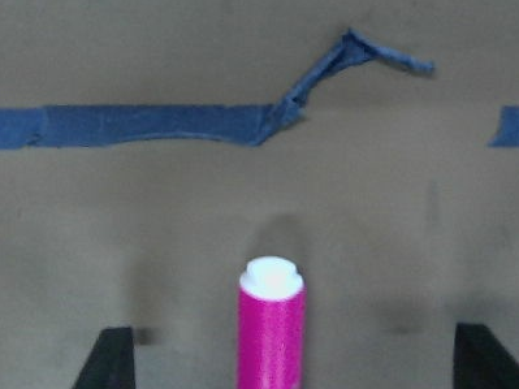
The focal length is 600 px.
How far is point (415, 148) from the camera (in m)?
0.147
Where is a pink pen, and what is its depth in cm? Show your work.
Location: (272, 289)
Edges: (238, 348), (301, 350)
Apparent span = sqrt((301 - 238)**2 + (350 - 348)**2) = 63 px
True span ~ 1.6 cm
Distance from the camera = focal length * true span / apparent span = 600 * 1.6 / 63 = 15.2 cm
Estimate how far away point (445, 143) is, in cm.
14.7
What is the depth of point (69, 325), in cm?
15.2
